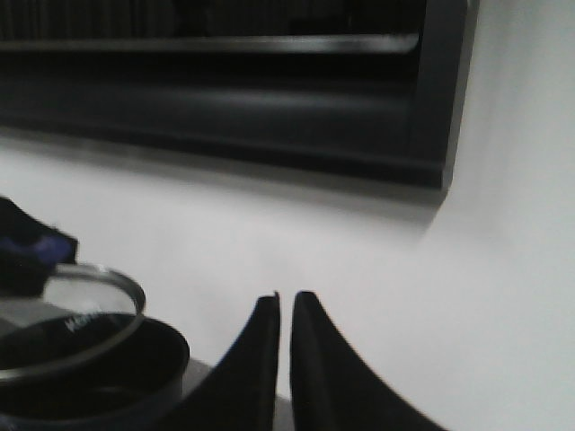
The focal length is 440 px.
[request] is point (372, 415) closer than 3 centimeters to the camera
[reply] No
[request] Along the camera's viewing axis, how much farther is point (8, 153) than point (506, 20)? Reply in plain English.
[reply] Just about 44.2 centimeters.
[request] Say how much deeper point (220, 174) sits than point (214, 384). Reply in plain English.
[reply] Just about 55.7 centimeters.
